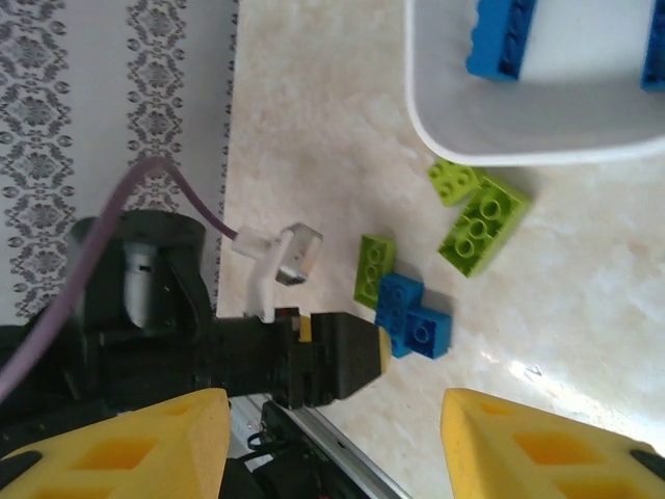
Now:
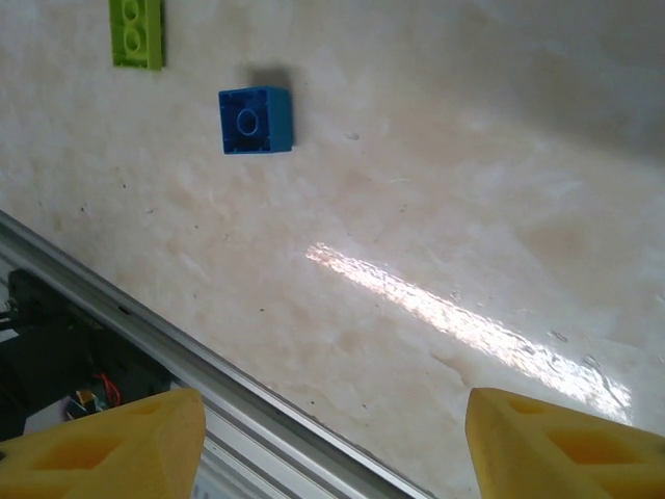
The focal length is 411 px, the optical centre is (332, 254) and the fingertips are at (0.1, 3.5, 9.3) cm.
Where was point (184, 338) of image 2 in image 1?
[389, 480]
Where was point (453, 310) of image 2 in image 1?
out of view
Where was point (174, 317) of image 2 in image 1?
[385, 467]
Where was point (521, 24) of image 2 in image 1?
out of view
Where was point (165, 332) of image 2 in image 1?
[372, 469]
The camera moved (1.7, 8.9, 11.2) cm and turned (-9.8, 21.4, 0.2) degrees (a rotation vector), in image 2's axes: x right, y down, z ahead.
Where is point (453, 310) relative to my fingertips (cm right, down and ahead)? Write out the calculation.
In image 1: out of view, so can't triangulate
Estimated depth ≈ 20.7 cm
Right of the camera = (x − centre x) × depth ÷ focal length = (453 − 332) × 20.7 ÷ 411 = 6.1 cm
Down from the camera = (y − centre y) × depth ÷ focal length = (310 − 254) × 20.7 ÷ 411 = 2.8 cm
Offset = (right, down, depth) − fingertips = (6.1, 2.8, 20.7) − (0.1, 3.5, 9.3) = (6.0, -0.7, 11.4) cm
Would the fingertips close on that exact spot? no
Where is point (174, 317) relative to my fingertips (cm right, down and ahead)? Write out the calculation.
In image 1: (385, 467)
Lens distortion: small
With the camera's turn undone = (385, 467) rotated by (9.8, -21.4, -0.2) degrees = (231, 387)
Disparity in y = 387 − 317 = 70 px
Pixels from centre = 387 − 254 = 133 px
Depth = (focal length × move down − pixels from centre × move ahead) ÷ disparity = (411 × 8.9 − 133 × 11.2) ÷ 70 = (3657.9 − 1489.6) ÷ 70 = 2168.3 ÷ 70 = 31.0 cm
Right of the camera ≈ -12.1 cm
Down from the camera ≈ 4.8 cm
Offset = (right, down, depth) − fingertips = (-12.1, 4.8, 31.0) − (0.1, 3.5, 9.3) = (-12.2, 1.3, 21.7) cm
Would the fingertips close on that exact spot? no
